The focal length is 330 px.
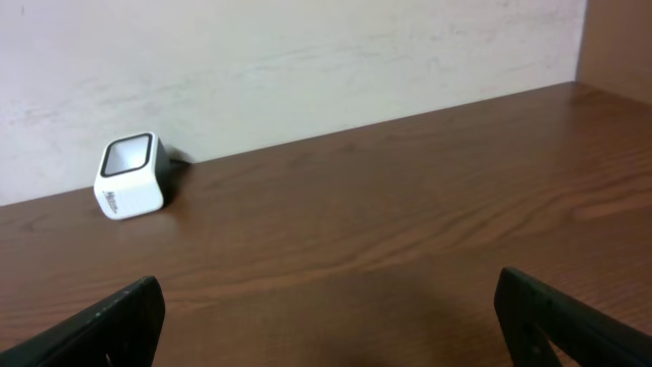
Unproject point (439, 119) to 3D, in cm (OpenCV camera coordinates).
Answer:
(20.0, -10.7, 56.7)

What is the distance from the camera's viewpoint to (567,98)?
546mm

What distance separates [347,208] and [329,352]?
181mm

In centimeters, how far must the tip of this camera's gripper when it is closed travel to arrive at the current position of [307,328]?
19.9

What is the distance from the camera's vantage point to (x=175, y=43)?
0.514 metres

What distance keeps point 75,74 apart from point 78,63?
0.020 metres

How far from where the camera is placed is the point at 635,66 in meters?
0.496

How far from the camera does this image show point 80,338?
6.5cm

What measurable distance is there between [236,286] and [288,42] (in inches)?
15.20

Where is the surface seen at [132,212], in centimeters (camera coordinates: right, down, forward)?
(-27.6, 4.4, 47.7)

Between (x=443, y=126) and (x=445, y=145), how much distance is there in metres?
0.064

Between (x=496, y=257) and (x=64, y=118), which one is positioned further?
(x=64, y=118)

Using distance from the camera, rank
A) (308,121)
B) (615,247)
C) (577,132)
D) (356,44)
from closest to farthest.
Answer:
(615,247)
(577,132)
(356,44)
(308,121)

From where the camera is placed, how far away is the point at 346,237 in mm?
359

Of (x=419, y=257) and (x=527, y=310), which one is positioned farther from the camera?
(x=419, y=257)

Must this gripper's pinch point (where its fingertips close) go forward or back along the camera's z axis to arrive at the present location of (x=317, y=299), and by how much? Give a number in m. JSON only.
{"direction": "forward", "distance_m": 0.202}

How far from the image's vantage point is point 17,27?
48.6 centimetres

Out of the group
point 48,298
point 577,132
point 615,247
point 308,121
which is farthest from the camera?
point 308,121

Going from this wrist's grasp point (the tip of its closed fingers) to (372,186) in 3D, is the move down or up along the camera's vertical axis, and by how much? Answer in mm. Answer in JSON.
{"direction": "up", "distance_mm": 30}

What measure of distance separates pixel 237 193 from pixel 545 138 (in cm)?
44.1

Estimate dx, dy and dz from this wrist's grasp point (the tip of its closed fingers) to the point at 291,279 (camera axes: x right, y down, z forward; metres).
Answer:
(-0.030, 0.061, 0.228)

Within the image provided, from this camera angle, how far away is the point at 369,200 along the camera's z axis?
1.338ft

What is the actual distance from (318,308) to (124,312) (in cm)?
23.1

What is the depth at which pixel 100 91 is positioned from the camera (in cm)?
53.6

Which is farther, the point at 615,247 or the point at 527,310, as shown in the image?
the point at 615,247

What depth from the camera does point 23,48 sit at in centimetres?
49.9

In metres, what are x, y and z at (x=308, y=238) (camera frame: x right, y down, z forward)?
(-0.017, 0.062, 0.370)
